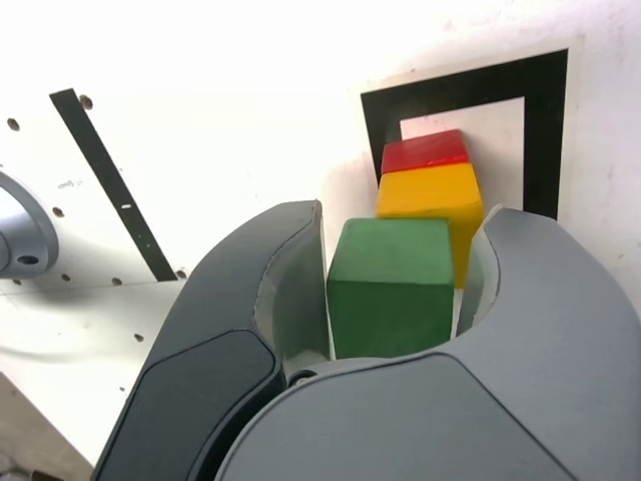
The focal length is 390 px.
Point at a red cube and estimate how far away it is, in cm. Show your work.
Position in the image: (427, 150)
Opposite edges: (383, 156), (464, 145)
Span in pixels = √((464 - 383)² + (156 - 145)²) = 82 px
True span ≈ 4.0 cm
Depth = focal length · true span / span in pixels = 390 · 4.0 / 82 = 19.0 cm
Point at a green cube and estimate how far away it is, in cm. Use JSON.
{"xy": [390, 285], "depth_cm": 11.5}
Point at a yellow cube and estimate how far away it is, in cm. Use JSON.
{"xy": [431, 190], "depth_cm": 16.1}
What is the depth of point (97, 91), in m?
0.235
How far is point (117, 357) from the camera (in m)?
0.389
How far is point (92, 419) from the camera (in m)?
0.475
